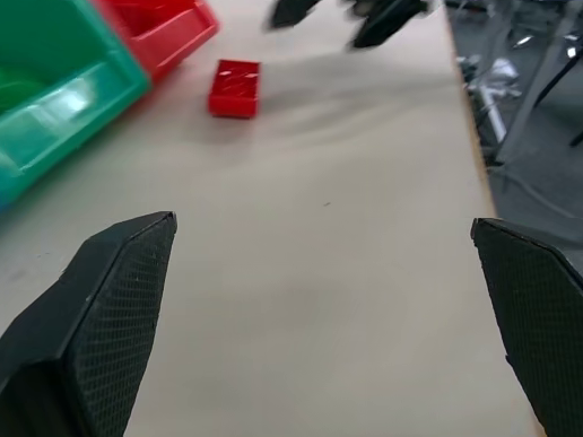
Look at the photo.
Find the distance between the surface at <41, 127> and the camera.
19.7 centimeters

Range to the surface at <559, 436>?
7.1 centimeters

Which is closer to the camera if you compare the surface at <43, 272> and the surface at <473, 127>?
the surface at <43, 272>

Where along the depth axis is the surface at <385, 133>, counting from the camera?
29.5 centimeters

